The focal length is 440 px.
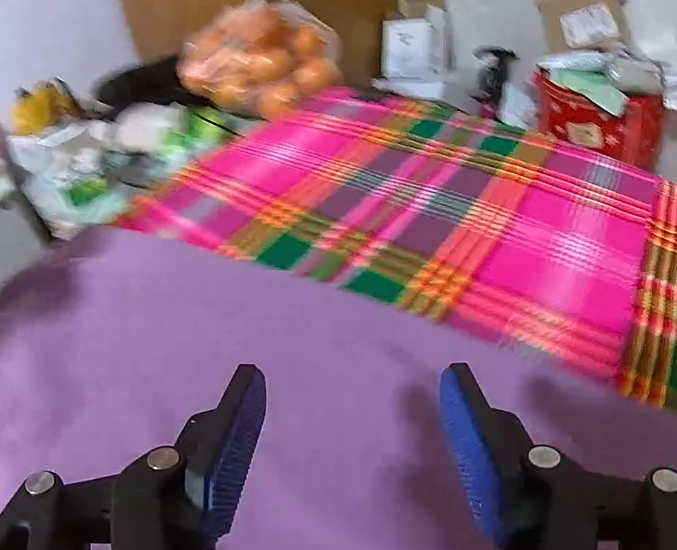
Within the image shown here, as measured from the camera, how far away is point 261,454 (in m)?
0.188

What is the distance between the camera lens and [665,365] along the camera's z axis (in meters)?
0.182

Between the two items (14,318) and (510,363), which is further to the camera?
(14,318)

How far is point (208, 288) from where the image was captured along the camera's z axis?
0.269 meters

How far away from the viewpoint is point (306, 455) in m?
0.185

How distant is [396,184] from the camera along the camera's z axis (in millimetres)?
335

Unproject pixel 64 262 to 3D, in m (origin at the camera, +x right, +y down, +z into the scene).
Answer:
(-0.232, -0.008, 0.315)

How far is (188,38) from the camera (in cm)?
108.9

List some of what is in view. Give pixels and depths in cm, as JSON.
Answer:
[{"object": "purple garment", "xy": [284, 328], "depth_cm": 23.7}, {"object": "red box", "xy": [603, 116], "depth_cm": 73.2}, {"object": "plaid cloth", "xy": [496, 228], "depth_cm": 27.9}]

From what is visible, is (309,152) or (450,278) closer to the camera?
(450,278)

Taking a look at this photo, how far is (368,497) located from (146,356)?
152 millimetres

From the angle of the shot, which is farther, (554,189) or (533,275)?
(554,189)

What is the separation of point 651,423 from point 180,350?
0.829 feet

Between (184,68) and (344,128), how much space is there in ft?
1.472

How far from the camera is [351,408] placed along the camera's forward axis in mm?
198

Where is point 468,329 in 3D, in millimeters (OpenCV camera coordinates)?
(70, 30, 227)

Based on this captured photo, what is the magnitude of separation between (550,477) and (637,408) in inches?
5.62

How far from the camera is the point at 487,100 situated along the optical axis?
1.139 meters
